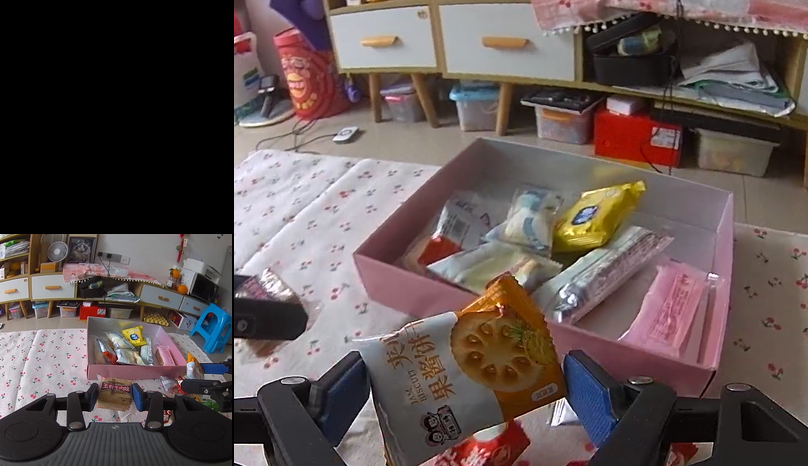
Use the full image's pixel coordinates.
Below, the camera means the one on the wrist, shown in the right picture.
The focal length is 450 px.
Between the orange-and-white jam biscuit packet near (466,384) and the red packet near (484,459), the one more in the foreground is the orange-and-white jam biscuit packet.
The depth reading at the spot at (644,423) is 0.076 m.
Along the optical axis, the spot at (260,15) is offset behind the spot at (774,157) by 0.440 m.
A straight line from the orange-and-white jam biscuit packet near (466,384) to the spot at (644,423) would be 0.061 m long.
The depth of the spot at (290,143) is 1.331 m.
